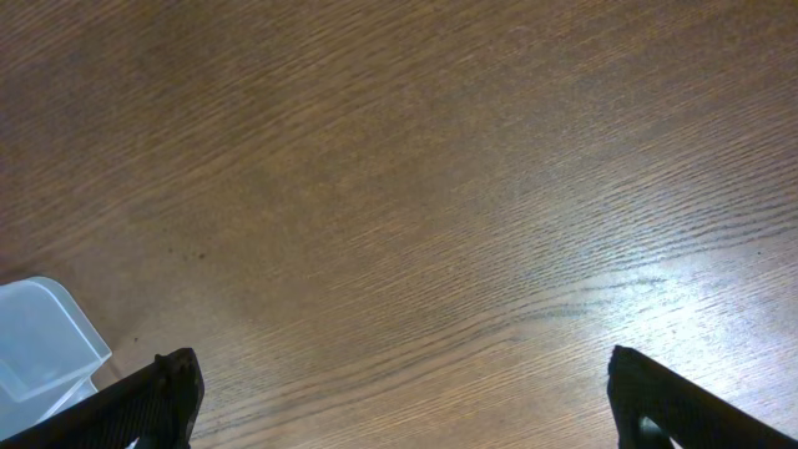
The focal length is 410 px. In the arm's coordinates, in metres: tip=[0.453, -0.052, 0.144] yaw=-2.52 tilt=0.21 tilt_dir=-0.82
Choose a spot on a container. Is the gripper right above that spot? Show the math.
Container: pixel (54, 348)
Going straight down, the gripper lands at: (403, 225)
Offset right in the image: about -0.233 m
Offset up in the image: about -0.089 m
Image right, in the arm's axes = (cos(yaw), sin(yaw)) = (cos(-2.52), sin(-2.52)) = (-0.813, -0.582)
Image up, in the arm's axes = (-sin(yaw), cos(yaw)) = (0.582, -0.813)
Move = offset right * image right + offset up * image up = -0.233 * (-0.813, -0.582) + (-0.089) * (0.582, -0.813) = (0.138, 0.208) m
New position = tip + move = (0.453, -0.052) + (0.138, 0.208) = (0.591, 0.156) m
Length of the move = sqrt(0.138^2 + 0.208^2) = 0.250 m
Lined up (within 0.02 m)? 0.250 >= 0.02, so no
